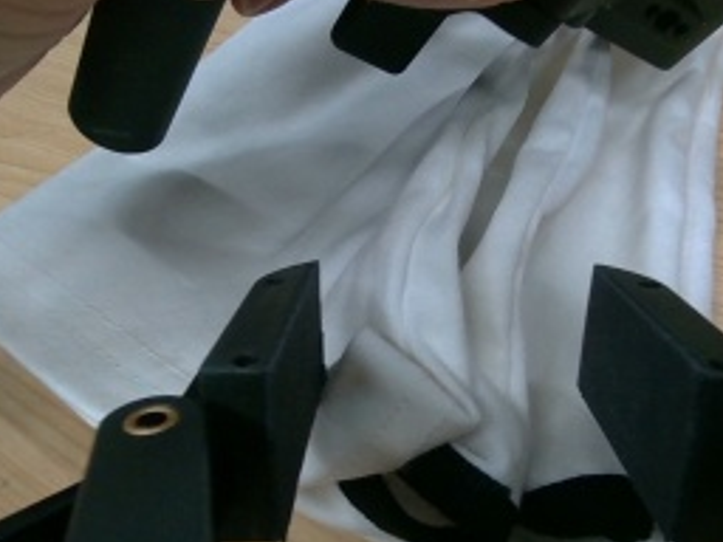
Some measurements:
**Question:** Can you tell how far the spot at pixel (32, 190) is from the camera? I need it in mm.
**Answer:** 222

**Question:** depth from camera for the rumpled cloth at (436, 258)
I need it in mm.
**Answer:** 137

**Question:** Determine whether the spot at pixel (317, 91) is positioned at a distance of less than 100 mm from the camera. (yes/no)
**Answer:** no

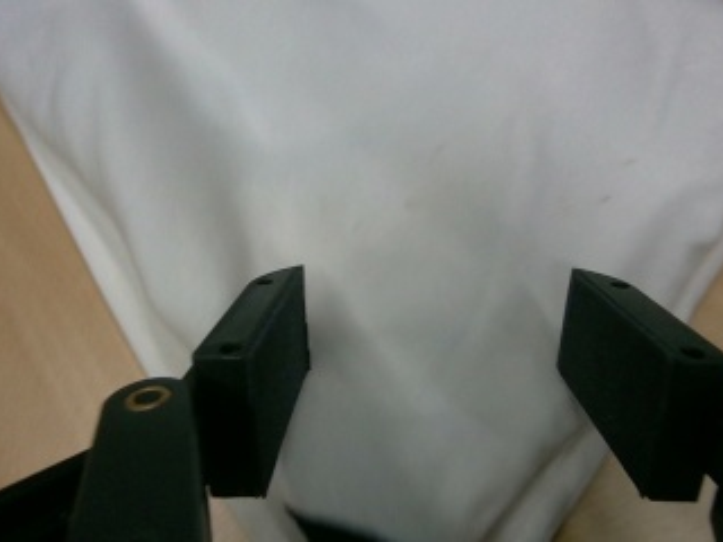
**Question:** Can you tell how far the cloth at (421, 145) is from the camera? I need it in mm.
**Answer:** 137

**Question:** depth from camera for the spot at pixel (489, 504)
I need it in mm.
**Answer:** 98

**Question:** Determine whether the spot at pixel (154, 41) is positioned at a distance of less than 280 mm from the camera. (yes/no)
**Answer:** yes

